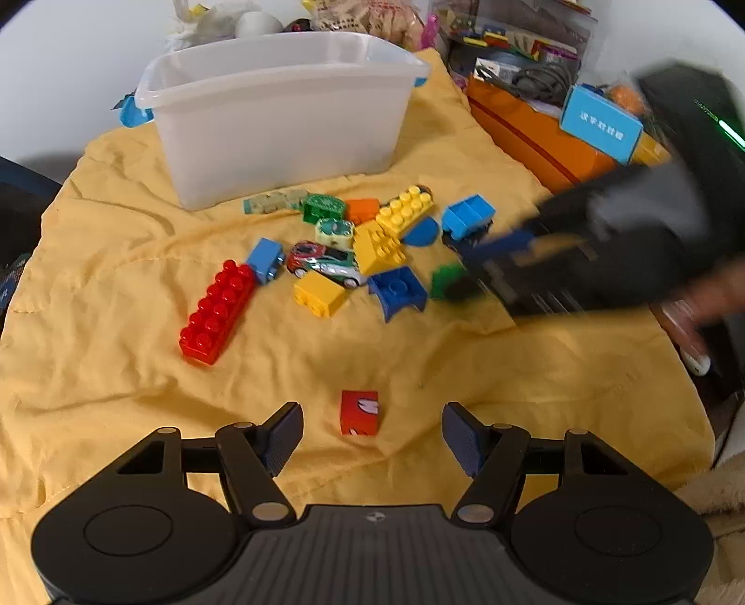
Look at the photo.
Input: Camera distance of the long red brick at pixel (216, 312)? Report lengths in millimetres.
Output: 203
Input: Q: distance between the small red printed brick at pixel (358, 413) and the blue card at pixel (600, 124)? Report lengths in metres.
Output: 0.407
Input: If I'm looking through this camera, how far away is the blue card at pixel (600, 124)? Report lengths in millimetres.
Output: 282
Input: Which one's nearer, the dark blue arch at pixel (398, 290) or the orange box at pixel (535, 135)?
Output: dark blue arch
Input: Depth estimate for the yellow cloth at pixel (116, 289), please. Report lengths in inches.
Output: 8.7
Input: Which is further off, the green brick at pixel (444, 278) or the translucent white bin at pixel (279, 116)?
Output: translucent white bin
